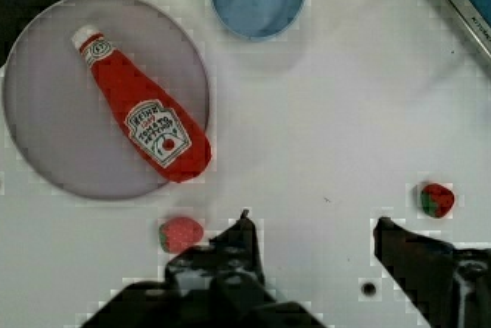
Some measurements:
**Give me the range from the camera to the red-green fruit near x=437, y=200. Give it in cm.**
Roughly 55.9 cm.

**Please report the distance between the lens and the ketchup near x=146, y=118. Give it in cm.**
Roughly 47.2 cm.

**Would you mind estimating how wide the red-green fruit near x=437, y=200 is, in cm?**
Roughly 3.8 cm.

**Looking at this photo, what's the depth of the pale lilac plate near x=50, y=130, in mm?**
Roughly 538 mm.

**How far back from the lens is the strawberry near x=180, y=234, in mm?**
Roughly 543 mm.

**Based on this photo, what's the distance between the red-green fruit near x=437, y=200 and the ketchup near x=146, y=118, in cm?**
Roughly 36.3 cm.

